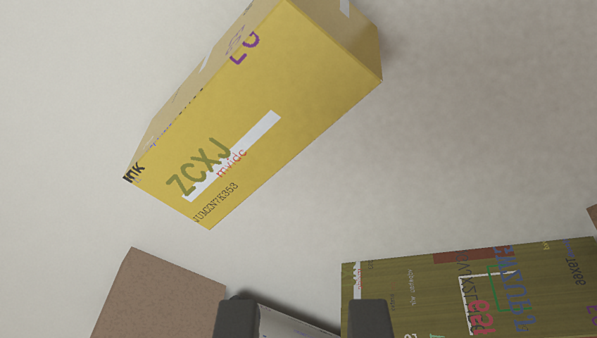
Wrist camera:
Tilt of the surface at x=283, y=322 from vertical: 21 deg
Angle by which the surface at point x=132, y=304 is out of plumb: 0 deg
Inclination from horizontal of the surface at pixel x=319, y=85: 0 deg
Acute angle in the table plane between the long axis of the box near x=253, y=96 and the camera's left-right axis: 49 deg
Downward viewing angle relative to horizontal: 50 deg
